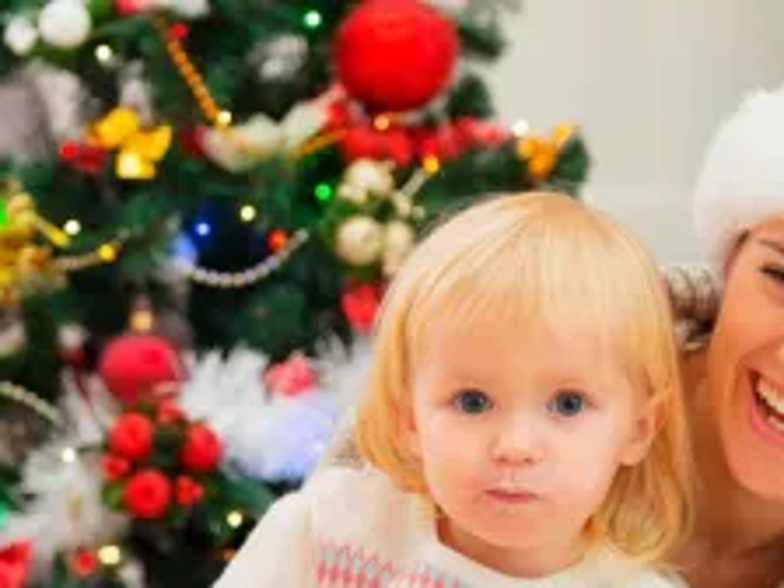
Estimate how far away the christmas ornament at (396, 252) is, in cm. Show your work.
Edges: (396, 219), (389, 277)
Actual size ≈ 5.8 cm
Size in pixels = √((396 - 389)² + (277 - 219)²) = 58 px
Focal length ≈ 2640 px
Depth = focal length × actual size / size in pixels = 2640 × 5.8 / 58 = 264.0 cm
